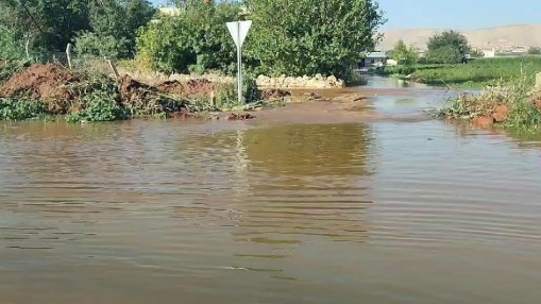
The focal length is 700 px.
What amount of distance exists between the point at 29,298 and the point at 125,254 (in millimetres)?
1204

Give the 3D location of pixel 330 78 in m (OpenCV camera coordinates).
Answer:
(3.20, -3.97, 37.28)

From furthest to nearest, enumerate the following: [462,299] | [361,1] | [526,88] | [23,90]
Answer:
[361,1] → [23,90] → [526,88] → [462,299]

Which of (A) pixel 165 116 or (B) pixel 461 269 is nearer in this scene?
(B) pixel 461 269

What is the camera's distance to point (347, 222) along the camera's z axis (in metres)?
7.53

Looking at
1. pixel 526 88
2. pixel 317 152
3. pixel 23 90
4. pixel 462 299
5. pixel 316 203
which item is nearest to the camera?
pixel 462 299

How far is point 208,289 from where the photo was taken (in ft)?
17.9

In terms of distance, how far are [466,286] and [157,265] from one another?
2587 millimetres

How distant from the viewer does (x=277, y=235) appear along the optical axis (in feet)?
23.1

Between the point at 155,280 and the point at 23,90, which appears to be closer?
the point at 155,280

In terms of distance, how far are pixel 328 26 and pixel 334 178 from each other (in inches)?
1074

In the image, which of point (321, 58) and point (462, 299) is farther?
point (321, 58)

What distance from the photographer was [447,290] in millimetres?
5362

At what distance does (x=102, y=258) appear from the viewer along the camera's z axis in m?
6.29

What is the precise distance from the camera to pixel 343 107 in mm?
23709

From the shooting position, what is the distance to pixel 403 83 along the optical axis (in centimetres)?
4454

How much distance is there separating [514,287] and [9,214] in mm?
5576

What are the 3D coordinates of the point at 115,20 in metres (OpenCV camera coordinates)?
(-10.84, -9.18, 48.89)

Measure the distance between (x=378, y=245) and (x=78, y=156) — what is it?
756 cm

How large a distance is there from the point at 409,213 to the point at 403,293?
268 centimetres

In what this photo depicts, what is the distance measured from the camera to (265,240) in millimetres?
6873

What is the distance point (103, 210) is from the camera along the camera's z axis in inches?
323

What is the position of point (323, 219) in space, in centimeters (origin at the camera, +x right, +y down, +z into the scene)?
(59, 74, 771)
